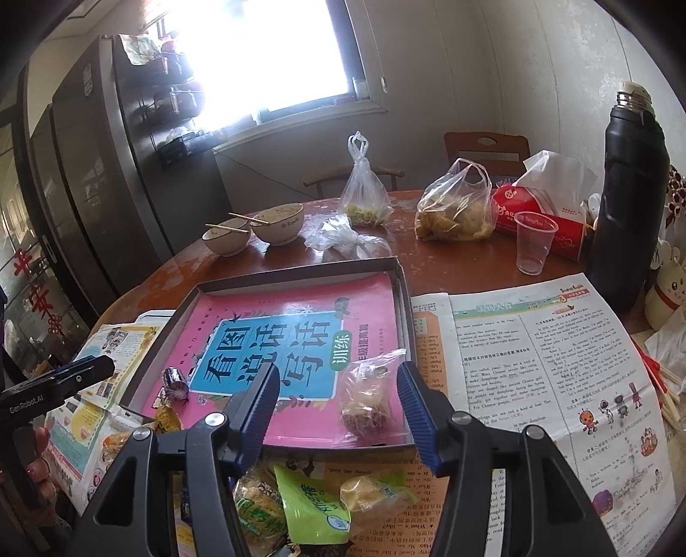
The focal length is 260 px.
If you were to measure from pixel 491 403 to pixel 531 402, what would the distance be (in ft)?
0.130

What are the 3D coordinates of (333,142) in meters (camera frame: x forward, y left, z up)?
(1.125, 0.035, 0.771)

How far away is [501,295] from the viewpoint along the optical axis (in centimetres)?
27.4

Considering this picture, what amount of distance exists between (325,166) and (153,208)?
0.835 metres

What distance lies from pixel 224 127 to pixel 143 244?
0.702m

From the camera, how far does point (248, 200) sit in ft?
4.334

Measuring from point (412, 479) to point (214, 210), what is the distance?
1.359 metres

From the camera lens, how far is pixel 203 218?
108.3cm

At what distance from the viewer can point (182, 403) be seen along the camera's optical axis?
228 millimetres

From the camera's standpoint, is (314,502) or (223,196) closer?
(314,502)

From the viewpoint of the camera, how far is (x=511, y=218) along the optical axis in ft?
1.155

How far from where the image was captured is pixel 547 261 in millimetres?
302

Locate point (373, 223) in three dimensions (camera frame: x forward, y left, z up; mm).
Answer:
(485, -62, 146)

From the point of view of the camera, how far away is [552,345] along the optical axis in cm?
20.1

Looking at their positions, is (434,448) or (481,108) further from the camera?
(481,108)

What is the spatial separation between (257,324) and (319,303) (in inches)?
3.19

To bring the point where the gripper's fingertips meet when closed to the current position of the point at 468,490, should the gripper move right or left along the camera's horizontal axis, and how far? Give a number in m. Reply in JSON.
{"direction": "right", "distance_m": 0.030}

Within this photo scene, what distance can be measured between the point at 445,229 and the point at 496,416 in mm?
295

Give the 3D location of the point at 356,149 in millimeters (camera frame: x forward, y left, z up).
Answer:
(428, -30, 277)

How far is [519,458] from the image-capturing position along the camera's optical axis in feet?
0.184

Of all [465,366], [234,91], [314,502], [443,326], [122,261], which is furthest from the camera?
[234,91]

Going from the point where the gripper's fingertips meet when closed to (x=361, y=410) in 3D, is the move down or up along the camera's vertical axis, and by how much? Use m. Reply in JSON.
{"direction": "down", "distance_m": 0.036}

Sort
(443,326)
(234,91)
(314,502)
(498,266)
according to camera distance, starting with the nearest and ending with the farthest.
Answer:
(314,502) < (443,326) < (498,266) < (234,91)

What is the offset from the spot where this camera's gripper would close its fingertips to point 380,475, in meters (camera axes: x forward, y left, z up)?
(0.027, -0.028, -0.089)

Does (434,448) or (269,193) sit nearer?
(434,448)

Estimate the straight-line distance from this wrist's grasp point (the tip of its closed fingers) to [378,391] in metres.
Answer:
0.050

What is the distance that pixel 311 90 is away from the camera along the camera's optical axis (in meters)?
1.030
